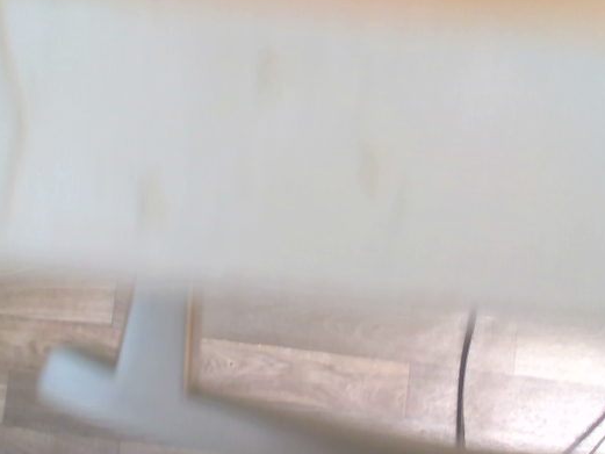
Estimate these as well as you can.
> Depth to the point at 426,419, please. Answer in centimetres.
87.3 centimetres, roughly.
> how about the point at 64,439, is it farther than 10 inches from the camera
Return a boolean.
True
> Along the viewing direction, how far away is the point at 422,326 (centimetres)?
Around 87.8 centimetres.
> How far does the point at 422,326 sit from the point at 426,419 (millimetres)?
Looks like 111 millimetres.
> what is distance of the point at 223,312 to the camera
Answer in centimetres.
Its depth is about 88.3 centimetres.
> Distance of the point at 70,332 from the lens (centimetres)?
The point at 70,332 sits about 88.4 centimetres away.
